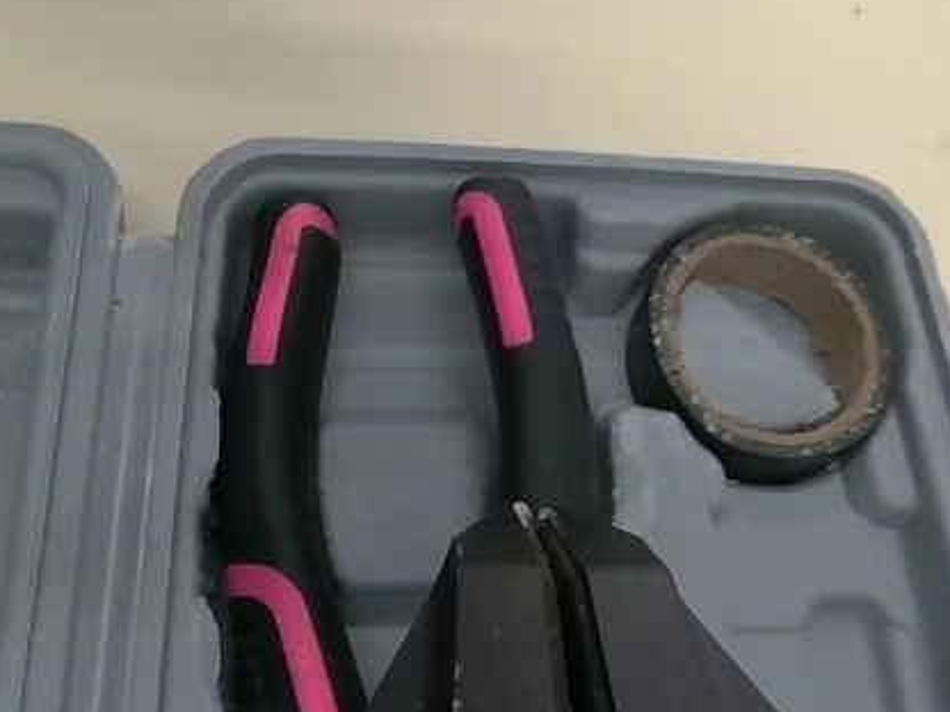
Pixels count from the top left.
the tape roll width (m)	0.04
